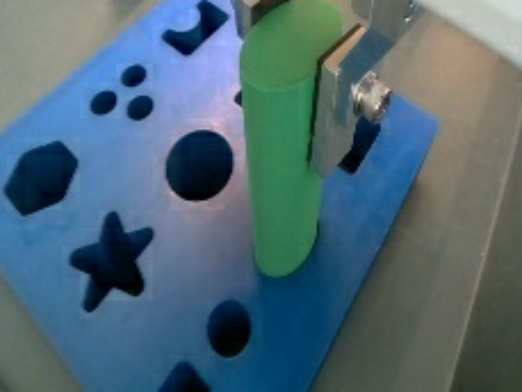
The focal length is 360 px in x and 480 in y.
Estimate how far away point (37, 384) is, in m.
0.212
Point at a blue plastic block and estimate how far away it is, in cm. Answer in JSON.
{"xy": [133, 324], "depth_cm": 18.0}
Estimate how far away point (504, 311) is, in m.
0.209
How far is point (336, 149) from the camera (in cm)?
13.2
